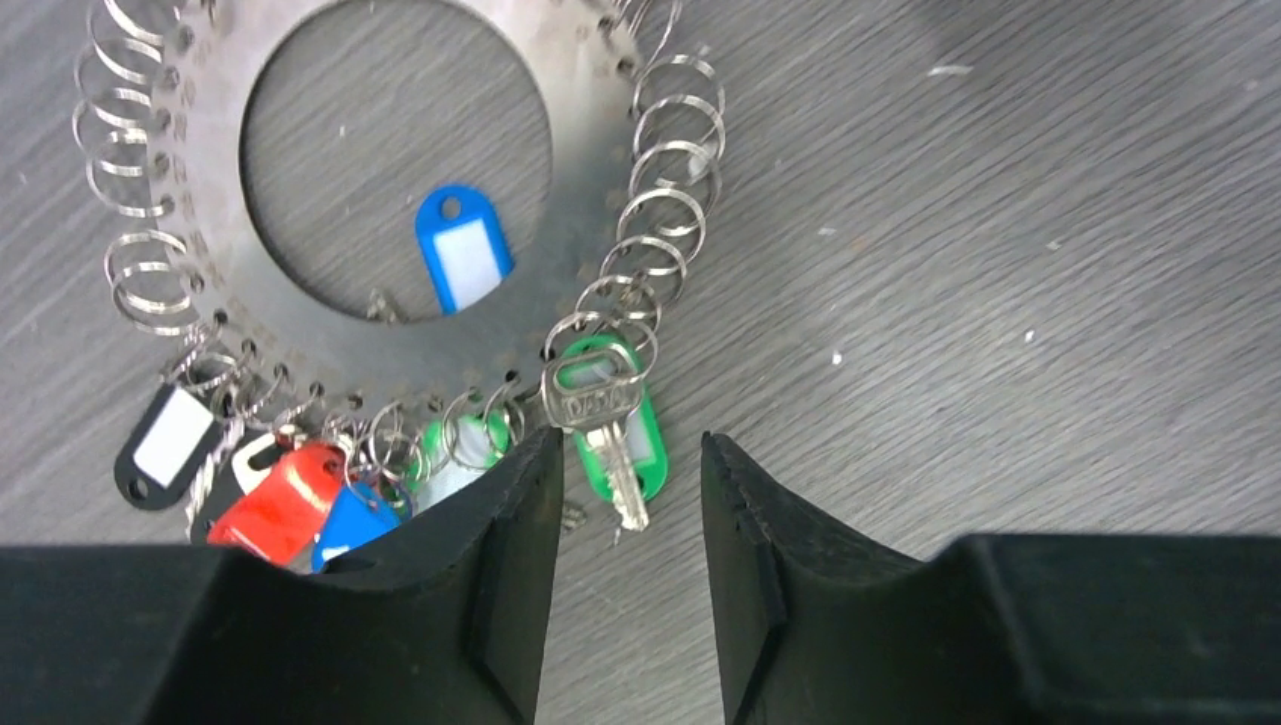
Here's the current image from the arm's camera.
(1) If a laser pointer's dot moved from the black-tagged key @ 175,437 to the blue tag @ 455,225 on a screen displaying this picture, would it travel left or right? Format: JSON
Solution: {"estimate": "right"}
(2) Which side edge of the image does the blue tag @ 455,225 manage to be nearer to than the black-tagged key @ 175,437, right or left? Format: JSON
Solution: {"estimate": "right"}
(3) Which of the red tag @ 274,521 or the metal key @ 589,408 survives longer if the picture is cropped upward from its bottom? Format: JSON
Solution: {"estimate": "the metal key"}
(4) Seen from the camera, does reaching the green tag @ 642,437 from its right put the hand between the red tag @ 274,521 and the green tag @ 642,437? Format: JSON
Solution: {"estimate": "no"}
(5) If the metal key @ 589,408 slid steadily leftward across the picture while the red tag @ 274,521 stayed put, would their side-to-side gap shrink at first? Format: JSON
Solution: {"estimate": "yes"}
